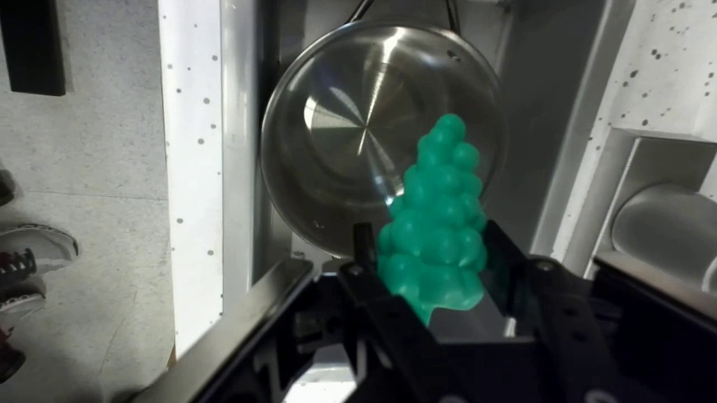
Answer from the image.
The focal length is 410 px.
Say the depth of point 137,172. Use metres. 0.724 metres
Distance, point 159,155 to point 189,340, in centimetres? 57.7 centimetres
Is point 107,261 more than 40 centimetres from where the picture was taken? yes
